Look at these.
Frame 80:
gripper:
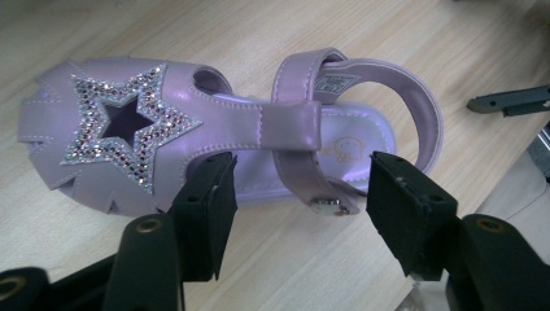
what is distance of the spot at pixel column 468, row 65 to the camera 19.8 cm.
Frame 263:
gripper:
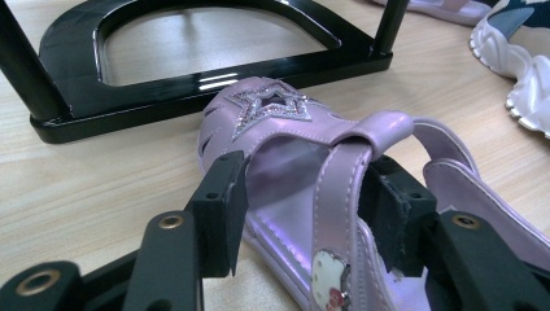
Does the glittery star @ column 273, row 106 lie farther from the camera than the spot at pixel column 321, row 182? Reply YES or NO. YES.
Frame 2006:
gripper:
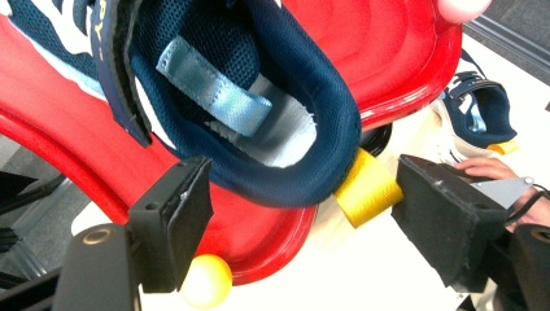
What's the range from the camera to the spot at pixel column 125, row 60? 9.1 cm.
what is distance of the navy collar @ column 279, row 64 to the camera 13.2 cm.
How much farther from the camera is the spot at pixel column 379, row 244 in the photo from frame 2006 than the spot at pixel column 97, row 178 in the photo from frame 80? 37.0 cm.
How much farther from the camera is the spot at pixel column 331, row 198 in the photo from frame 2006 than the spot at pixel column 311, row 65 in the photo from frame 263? 27.7 cm.
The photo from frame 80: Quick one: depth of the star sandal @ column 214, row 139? 9.6 cm.
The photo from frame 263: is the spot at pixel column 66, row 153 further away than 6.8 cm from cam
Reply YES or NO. YES.
